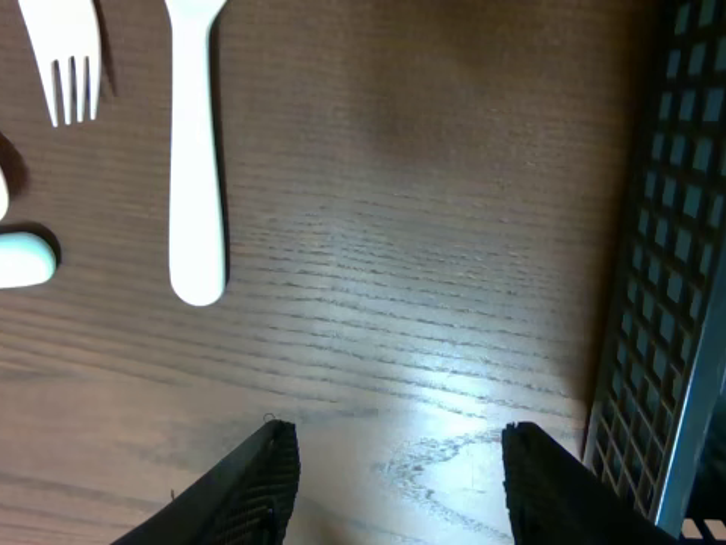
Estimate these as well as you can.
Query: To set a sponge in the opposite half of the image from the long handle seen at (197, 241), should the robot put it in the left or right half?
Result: right
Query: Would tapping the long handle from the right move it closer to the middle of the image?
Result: no
